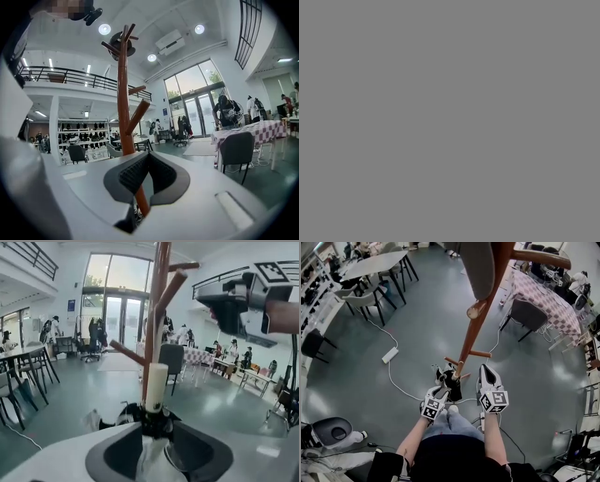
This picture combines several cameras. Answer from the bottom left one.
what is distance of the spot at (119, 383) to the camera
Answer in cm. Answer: approximately 173.0 centimetres
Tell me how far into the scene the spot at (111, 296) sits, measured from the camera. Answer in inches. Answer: approximately 138.2 inches
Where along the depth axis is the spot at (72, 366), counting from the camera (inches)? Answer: approximately 93.3 inches
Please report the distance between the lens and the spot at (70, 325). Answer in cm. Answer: approximately 313.2 centimetres
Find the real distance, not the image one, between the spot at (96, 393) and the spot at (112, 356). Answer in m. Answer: approximately 2.352 metres
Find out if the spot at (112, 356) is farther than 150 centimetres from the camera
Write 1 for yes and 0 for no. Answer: 1
